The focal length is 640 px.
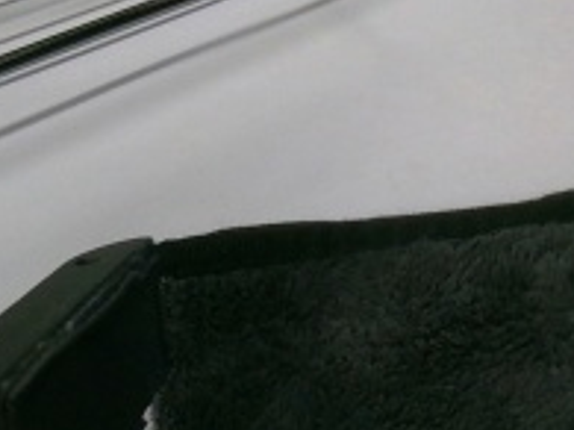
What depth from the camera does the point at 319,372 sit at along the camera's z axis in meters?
0.136

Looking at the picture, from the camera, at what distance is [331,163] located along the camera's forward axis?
0.192m

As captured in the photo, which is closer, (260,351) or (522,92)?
(260,351)

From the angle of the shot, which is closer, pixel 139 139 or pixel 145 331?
pixel 145 331

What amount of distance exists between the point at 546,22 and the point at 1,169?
0.625ft

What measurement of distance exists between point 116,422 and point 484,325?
85 millimetres

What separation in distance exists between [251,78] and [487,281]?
4.27 inches

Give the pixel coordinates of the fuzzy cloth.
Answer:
[454,390]

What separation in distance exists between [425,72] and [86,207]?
0.116 m

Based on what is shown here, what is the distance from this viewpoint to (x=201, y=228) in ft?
0.585

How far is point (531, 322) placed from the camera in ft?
0.454

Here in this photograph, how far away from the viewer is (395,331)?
13.9 cm

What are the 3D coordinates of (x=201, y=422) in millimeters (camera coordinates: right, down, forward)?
(-17, 42, 132)

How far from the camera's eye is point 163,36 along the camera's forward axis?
225 millimetres

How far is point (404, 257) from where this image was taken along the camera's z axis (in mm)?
148

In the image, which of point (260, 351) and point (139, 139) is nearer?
point (260, 351)

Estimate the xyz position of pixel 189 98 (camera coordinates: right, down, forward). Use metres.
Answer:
(-0.030, -0.037, 0.208)

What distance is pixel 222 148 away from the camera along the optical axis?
196 millimetres
